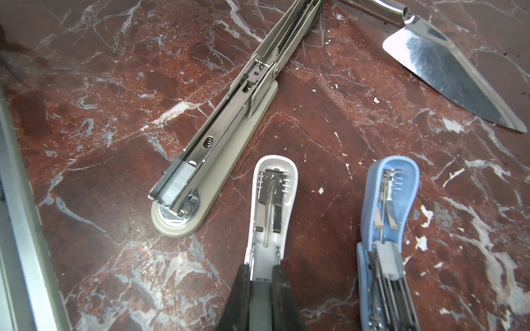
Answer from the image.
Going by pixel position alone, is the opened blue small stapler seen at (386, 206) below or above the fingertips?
above
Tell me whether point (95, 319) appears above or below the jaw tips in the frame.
below
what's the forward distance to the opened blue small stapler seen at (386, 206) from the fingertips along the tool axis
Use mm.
40
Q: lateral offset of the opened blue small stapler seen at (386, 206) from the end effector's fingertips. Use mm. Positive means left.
-89
